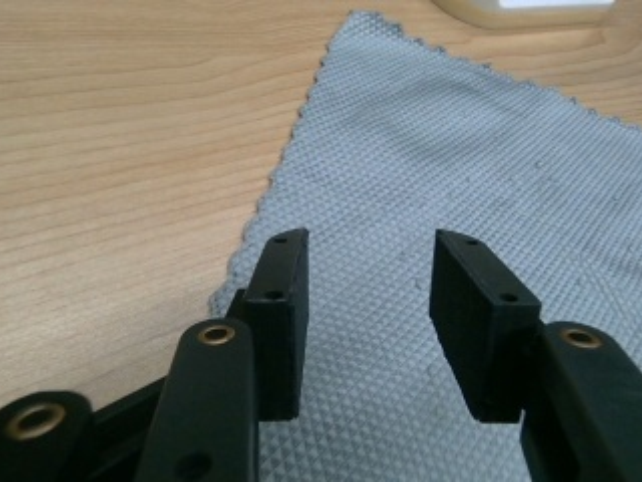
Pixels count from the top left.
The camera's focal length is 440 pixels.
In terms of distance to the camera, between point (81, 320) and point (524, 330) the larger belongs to point (81, 320).
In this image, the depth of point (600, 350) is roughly six centimetres.
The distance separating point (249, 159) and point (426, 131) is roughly eight centimetres.
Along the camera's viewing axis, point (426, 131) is twenty centimetres out.
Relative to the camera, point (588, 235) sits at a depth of nineteen centimetres.
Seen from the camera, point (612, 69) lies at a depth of twenty-eight centimetres.
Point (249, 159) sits seventeen centimetres from the camera.
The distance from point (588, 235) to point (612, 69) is seventeen centimetres.
